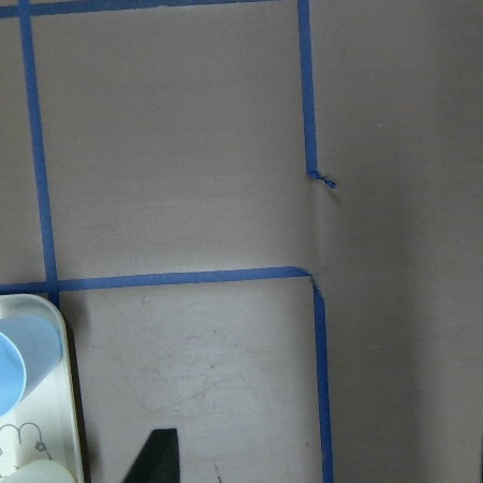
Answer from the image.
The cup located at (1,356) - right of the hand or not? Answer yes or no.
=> no
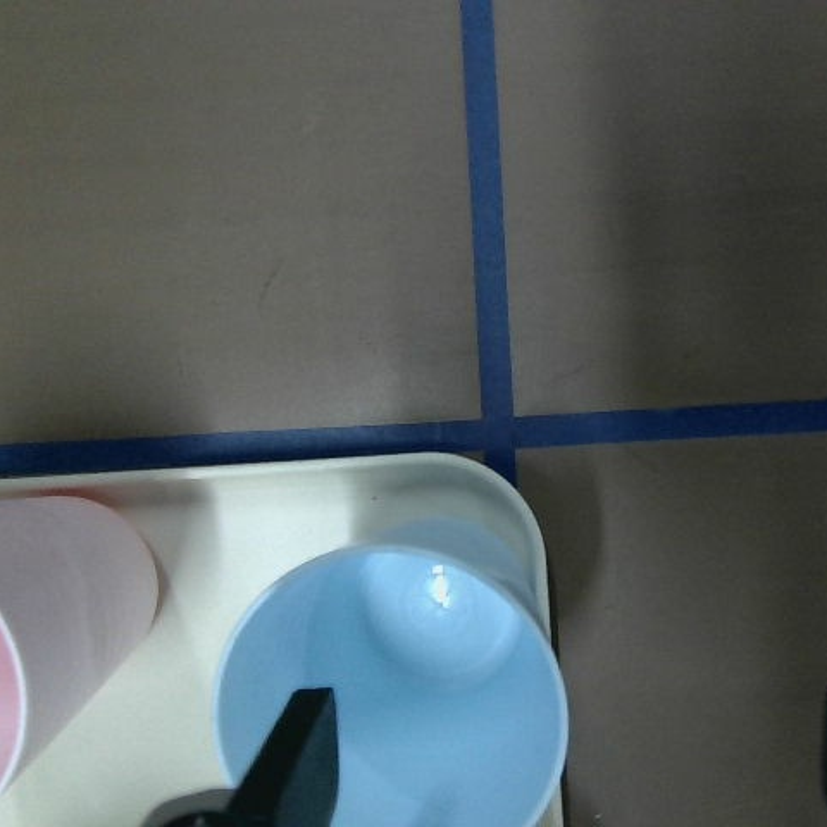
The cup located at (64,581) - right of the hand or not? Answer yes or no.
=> no
